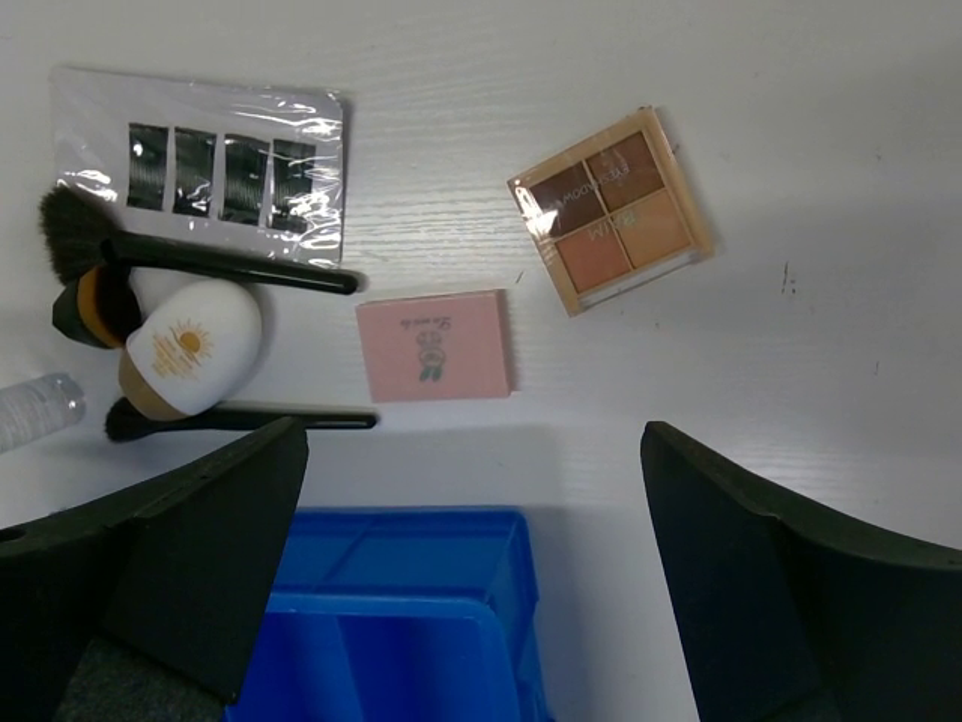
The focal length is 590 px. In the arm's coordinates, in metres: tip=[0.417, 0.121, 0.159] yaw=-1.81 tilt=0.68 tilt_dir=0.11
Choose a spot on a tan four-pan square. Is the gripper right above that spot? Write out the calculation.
Tan four-pan square: at (609, 211)
Spot straight below the gripper: (562, 330)
Gap right in the image ≈ 0.020 m
Gap up in the image ≈ 0.055 m
Image right, in the arm's axes = (cos(yaw), sin(yaw)) = (cos(-1.81), sin(-1.81)) = (-0.237, -0.972)
Image up, in the arm's axes = (-sin(yaw), cos(yaw)) = (0.972, -0.237)
Move = gap right · image right + gap up · image up = 0.020 · (-0.237, -0.972) + 0.055 · (0.972, -0.237) = (0.049, -0.032) m
New position = tip + move = (0.417, 0.121) + (0.049, -0.032) = (0.466, 0.089) m
Length of the move = √(0.049² + (-0.032)²) = 0.059 m
Lined up (within 0.02 m)? 0.059 ≥ 0.02, so no
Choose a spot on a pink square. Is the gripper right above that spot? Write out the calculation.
Pink square: at (432, 346)
Spot straight below the gripper: (562, 330)
Gap right in the image ≈ -0.063 m
Gap up in the image ≈ -0.009 m
Image right, in the arm's axes = (cos(yaw), sin(yaw)) = (cos(-1.81), sin(-1.81)) = (-0.237, -0.972)
Image up, in the arm's axes = (-sin(yaw), cos(yaw)) = (0.972, -0.237)
Move = gap right · image right + gap up · image up = -0.063 · (-0.237, -0.972) + (-0.009) · (0.972, -0.237) = (0.006, 0.063) m
New position = tip + move = (0.417, 0.121) + (0.006, 0.063) = (0.423, 0.184) m
Length of the move = √(0.006² + 0.063²) = 0.063 m
Lined up (within 0.02 m)? 0.063 ≥ 0.02, so no
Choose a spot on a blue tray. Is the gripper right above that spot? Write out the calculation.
Blue tray: at (453, 608)
Spot straight below the gripper: (562, 330)
Gap right in the image ≈ -0.027 m
Gap up in the image ≈ -0.099 m
Image right, in the arm's axes = (cos(yaw), sin(yaw)) = (cos(-1.81), sin(-1.81)) = (-0.237, -0.972)
Image up, in the arm's axes = (-sin(yaw), cos(yaw)) = (0.972, -0.237)
Move = gap right · image right + gap up · image up = -0.027 · (-0.237, -0.972) + (-0.099) · (0.972, -0.237) = (-0.090, 0.050) m
New position = tip + move = (0.417, 0.121) + (-0.090, 0.050) = (0.327, 0.171) m
Length of the move = √((-0.090)² + 0.050²) = 0.103 m
Lined up (within 0.02 m)? 0.103 ≥ 0.02, so no
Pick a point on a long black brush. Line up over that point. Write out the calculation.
Long black brush: at (84, 239)
Spot straight below the gripper: (562, 330)
Gap right in the image ≈ -0.261 m
Gap up in the image ≈ 0.040 m
Image right, in the arm's axes = (cos(yaw), sin(yaw)) = (cos(-1.81), sin(-1.81)) = (-0.237, -0.972)
Image up, in the arm's axes = (-sin(yaw), cos(yaw)) = (0.972, -0.237)
Move = gap right · image right + gap up · image up = -0.261 · (-0.237, -0.972) + 0.040 · (0.972, -0.237) = (0.101, 0.244) m
New position = tip + move = (0.417, 0.121) + (0.101, 0.244) = (0.518, 0.365) m
Length of the move = √(0.101² + 0.244²) = 0.264 m
Lined up already (within 0.02 m)? 0.264 ≥ 0.02, so no
